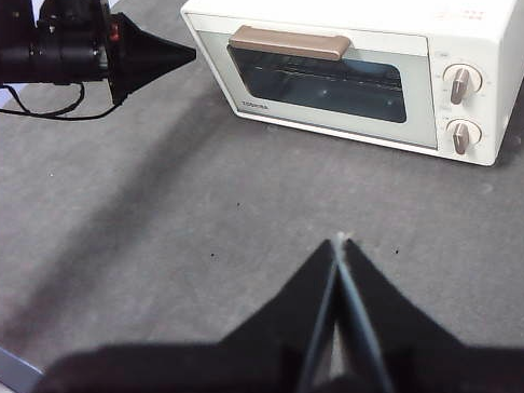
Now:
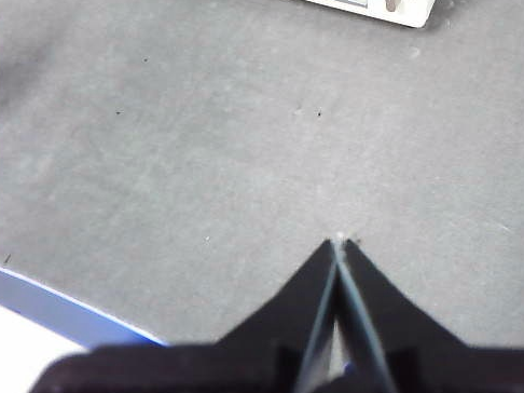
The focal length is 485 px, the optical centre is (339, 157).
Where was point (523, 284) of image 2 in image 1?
out of view
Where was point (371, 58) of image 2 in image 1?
[444, 195]
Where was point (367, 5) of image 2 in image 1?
[437, 148]
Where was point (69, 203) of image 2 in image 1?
hidden
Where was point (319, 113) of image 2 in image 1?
[397, 251]
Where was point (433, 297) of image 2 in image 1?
out of view
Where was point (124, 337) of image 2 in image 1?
out of view
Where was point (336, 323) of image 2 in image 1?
on the gripper
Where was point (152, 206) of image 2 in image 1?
hidden
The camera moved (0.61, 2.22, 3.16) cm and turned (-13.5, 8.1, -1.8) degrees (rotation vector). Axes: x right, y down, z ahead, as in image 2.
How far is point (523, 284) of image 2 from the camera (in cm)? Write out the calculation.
Same point in image 1: out of view, so can't triangulate
Estimated depth ≈ 42.6 cm
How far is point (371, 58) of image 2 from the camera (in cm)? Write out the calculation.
Same point in image 1: (444, 195)
Lens distortion: small
Without the rotation = (444, 195) rotated by (13.5, -8.1, 1.8) degrees = (375, 82)
Shift in y = 82 - 58 = 24 px
Pixels from centre = 82 - 157 = -75 px
Depth = (focal length · move down - pixels from centre · move ahead) / shift = (485 · 2.22 - (-75) · 3.16) / 24 = (1076.7 - (-237)) / 24 = 1313.7 / 24 = 54.7 cm
